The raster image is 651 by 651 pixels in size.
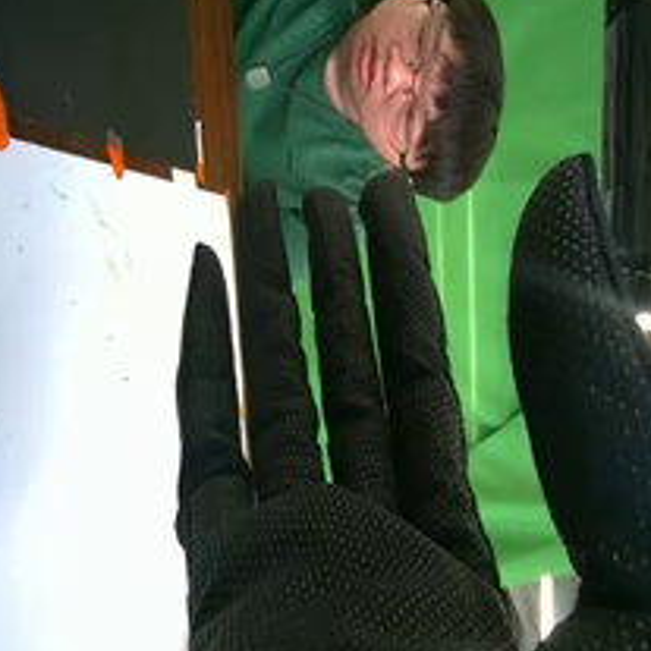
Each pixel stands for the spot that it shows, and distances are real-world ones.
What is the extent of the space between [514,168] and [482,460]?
0.623 m

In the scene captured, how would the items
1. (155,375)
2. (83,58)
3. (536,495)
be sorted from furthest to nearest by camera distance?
1. (536,495)
2. (155,375)
3. (83,58)

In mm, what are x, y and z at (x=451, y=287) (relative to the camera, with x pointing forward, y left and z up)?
(1343, -480, 81)

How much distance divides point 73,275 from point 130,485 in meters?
0.090

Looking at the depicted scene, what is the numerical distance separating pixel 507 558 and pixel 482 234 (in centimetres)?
67.4

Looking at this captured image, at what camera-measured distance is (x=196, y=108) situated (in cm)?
37.2

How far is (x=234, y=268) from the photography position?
44.2 cm

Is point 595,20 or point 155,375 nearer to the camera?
point 155,375

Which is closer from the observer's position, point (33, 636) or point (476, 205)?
point (33, 636)

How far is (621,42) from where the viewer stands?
2.304m

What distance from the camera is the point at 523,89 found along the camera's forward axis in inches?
50.75

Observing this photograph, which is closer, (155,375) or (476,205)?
(155,375)

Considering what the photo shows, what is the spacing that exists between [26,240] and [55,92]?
0.179ft

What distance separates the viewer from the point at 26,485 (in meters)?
0.180

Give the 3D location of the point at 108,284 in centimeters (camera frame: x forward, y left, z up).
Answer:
(24.0, 14.5, 1.5)

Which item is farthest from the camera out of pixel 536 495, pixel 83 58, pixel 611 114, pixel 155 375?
pixel 611 114

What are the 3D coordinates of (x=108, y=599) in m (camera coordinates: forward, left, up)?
(0.228, 0.139, -0.099)

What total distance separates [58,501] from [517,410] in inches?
55.36

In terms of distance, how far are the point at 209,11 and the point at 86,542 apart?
341mm

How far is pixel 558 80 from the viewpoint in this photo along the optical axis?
1272mm

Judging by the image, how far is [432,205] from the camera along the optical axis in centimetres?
134.7

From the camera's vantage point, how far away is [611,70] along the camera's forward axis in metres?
2.310

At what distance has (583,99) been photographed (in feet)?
4.154
